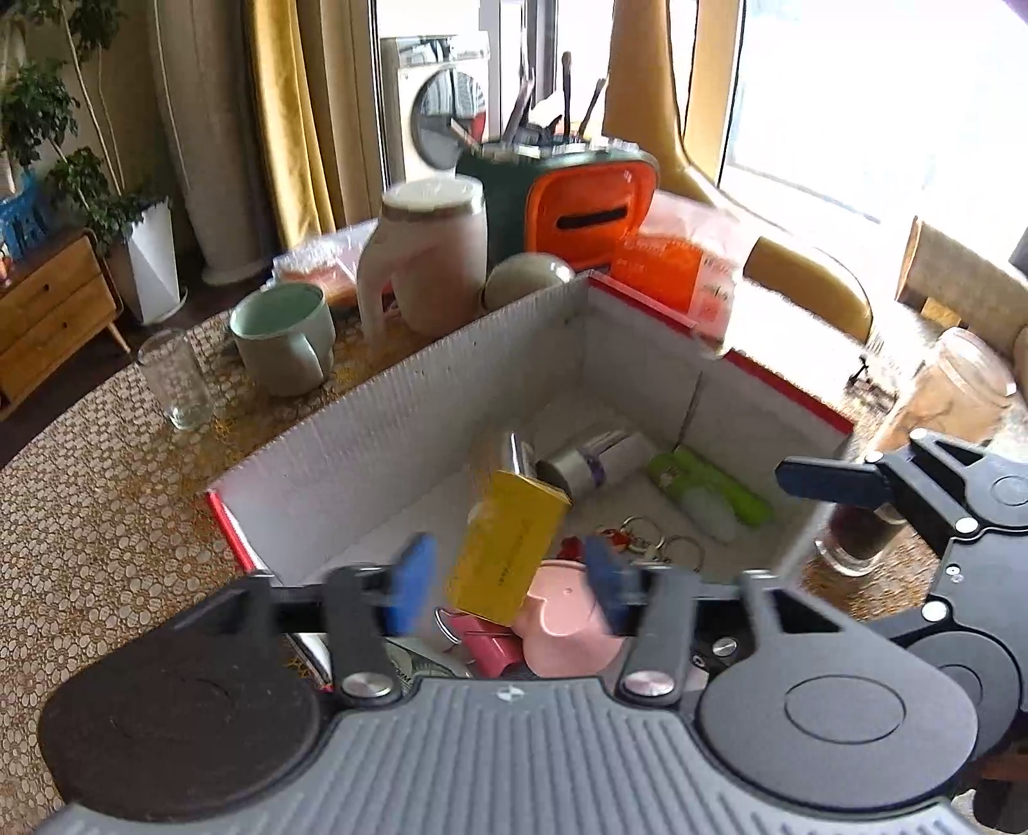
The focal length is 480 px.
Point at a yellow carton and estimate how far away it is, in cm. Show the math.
Pixel: (508, 556)
Opposite edges: (466, 530), (540, 564)
Span in pixels = √((540 - 466)² + (564 - 530)²) = 81 px
True span ≈ 3.8 cm
Distance = focal length × true span / span in pixels = 480 × 3.8 / 81 = 22.5 cm
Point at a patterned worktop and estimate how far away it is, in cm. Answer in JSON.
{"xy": [97, 463], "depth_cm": 32.9}
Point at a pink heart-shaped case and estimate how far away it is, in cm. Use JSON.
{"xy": [566, 633], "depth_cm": 20.4}
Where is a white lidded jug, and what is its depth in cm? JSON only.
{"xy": [428, 257], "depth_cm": 36.6}
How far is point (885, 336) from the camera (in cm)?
63.0
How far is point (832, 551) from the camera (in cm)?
26.5
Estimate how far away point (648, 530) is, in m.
0.294
